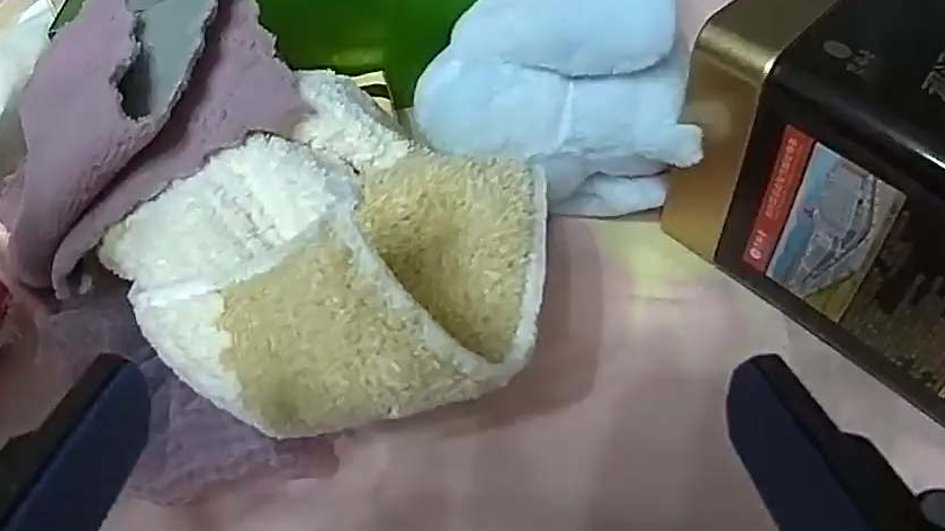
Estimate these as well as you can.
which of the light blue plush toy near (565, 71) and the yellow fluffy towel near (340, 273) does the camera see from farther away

light blue plush toy

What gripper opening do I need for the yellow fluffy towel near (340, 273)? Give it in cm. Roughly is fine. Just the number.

9

